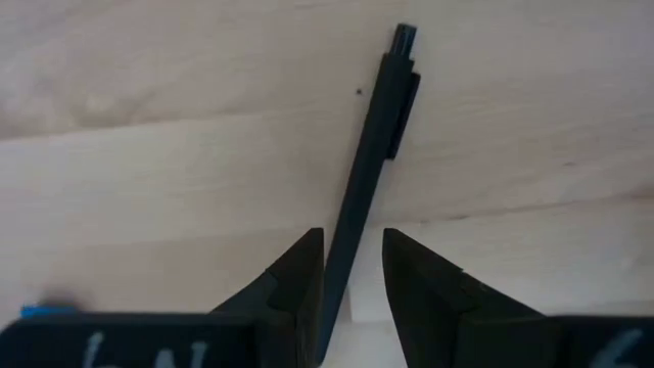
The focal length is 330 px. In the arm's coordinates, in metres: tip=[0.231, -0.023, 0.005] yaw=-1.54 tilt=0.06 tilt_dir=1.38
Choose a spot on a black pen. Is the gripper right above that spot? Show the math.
Black pen: pixel (369, 153)
Going straight down, the gripper lands at: (358, 223)
Gap right in the picture ≈ 0.003 m
Gap up in the picture ≈ 0.026 m
Picture right, in the arm's axes = (cos(yaw), sin(yaw)) = (cos(-1.54), sin(-1.54)) = (0.031, -1.000)
Picture up, in the arm's axes = (-sin(yaw), cos(yaw)) = (1.000, 0.031)
Move = gap right * picture right + gap up * picture up = 0.003 * (0.031, -1.000) + 0.026 * (1.000, 0.031) = (0.026, -0.002) m
Goal = tip + move = (0.231, -0.023) + (0.026, -0.002) = (0.257, -0.025) m
Distance to move = sqrt(0.026^2 + (-0.002)^2) = 0.026 m
Lined up (within 0.02 m)? 0.026 >= 0.02, so no
